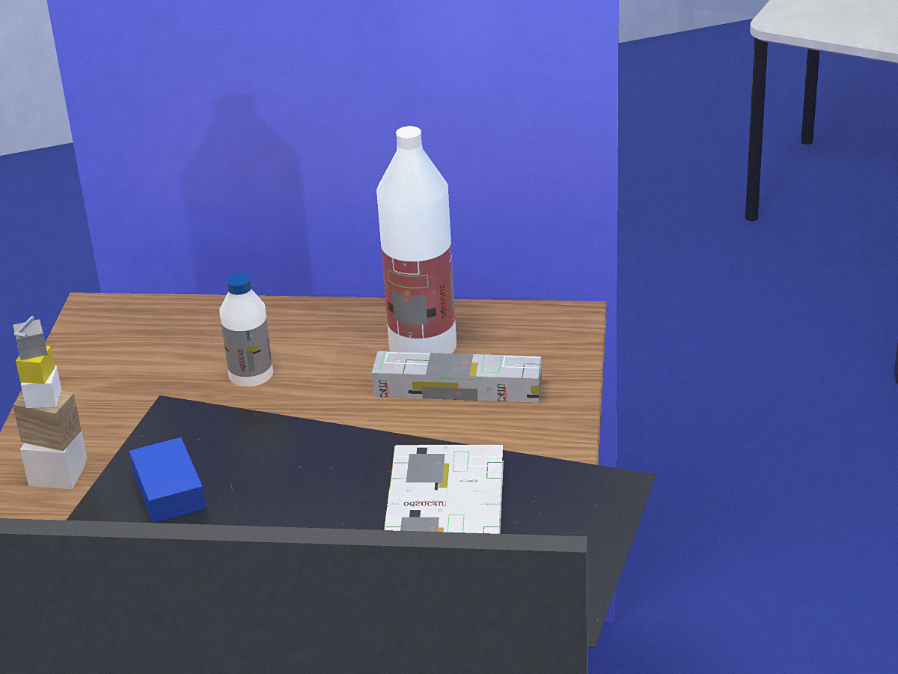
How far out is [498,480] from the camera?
206.9 cm

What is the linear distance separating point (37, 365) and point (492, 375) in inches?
21.61

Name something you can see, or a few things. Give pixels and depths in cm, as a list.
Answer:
- bottle [245, 333]: 224.4 cm

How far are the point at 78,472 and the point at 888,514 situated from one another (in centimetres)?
155.2

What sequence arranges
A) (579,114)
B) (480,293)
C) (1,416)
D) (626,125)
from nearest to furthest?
(579,114) < (480,293) < (1,416) < (626,125)

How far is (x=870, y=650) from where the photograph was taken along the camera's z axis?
2854 millimetres

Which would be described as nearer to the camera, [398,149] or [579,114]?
[398,149]

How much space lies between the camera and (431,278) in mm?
2243

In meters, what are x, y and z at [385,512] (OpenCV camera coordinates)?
(-0.073, 0.201, 2.070)

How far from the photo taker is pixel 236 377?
2287 millimetres

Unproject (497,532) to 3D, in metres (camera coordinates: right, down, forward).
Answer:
(0.053, 0.216, 1.993)

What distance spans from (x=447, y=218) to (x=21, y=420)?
0.565 m

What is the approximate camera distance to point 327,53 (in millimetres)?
2410

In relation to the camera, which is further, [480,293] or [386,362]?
[480,293]

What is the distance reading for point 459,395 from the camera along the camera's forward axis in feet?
7.348

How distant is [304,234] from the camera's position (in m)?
2.576

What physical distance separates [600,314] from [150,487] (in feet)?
2.162

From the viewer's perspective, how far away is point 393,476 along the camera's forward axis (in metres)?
2.084
